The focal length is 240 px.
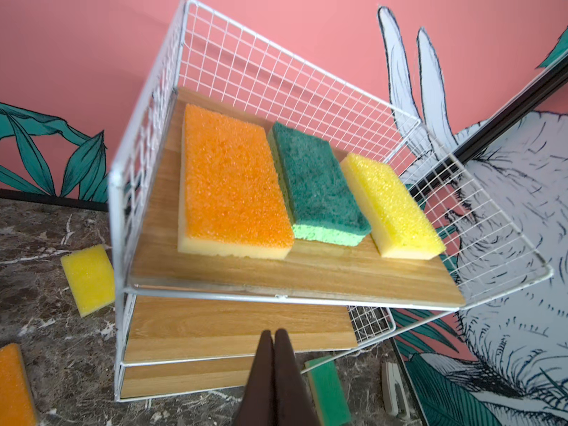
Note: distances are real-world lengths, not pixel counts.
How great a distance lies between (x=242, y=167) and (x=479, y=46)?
1.930ft

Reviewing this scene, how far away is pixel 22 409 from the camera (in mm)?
319

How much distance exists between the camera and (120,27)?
33.7cm

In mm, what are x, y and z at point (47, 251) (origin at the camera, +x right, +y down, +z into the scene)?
(-460, 70, 444)

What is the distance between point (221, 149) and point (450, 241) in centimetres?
73.7

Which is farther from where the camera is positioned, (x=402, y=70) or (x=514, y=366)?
(x=514, y=366)

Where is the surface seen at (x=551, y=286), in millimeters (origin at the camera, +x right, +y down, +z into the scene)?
(541, 138, 514)

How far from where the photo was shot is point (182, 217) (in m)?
0.133

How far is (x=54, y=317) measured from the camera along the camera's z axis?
0.399 meters

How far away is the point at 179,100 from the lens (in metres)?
0.216

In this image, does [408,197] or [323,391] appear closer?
[408,197]

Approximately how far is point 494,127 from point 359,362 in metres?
0.647

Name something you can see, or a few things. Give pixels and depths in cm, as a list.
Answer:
- orange sponge (230,185): 15.4 cm

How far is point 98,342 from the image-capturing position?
1.343 ft

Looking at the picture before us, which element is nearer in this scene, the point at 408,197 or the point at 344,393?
the point at 408,197

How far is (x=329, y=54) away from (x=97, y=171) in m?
0.528

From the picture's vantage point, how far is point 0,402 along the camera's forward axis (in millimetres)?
312

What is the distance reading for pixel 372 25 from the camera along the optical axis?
0.418 meters
